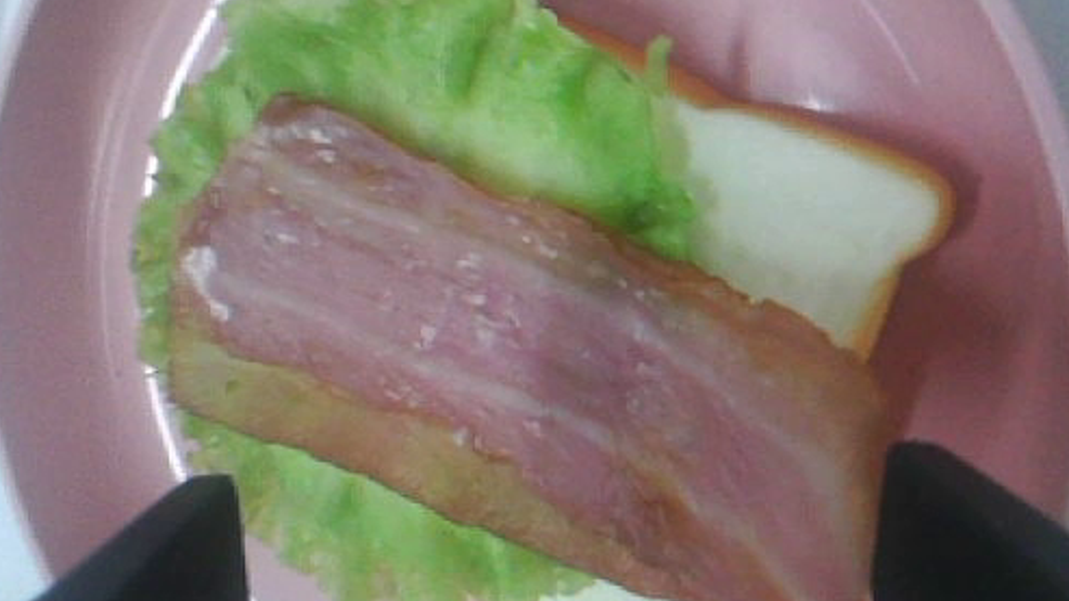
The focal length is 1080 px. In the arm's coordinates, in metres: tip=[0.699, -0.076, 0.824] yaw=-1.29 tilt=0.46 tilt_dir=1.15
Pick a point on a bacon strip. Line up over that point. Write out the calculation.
Bacon strip: at (460, 343)
Where the gripper would land: (645, 441)
Offset right in the picture ≈ -0.033 m
Offset up in the picture ≈ 0.013 m
Picture right, in the arm's axes = (cos(yaw), sin(yaw)) = (cos(-1.29), sin(-1.29)) = (0.277, -0.961)
Picture up, in the arm's axes = (-sin(yaw), cos(yaw)) = (0.961, 0.277)
Move = offset right * picture right + offset up * picture up = -0.033 * (0.277, -0.961) + 0.013 * (0.961, 0.277) = (0.003, 0.035) m
Target = tip + move = (0.699, -0.076) + (0.003, 0.035) = (0.702, -0.041) m
Length of the move = sqrt(0.003^2 + 0.035^2) = 0.035 m
Lined up to begin with (within 0.02 m)? 0.035 >= 0.02, so no
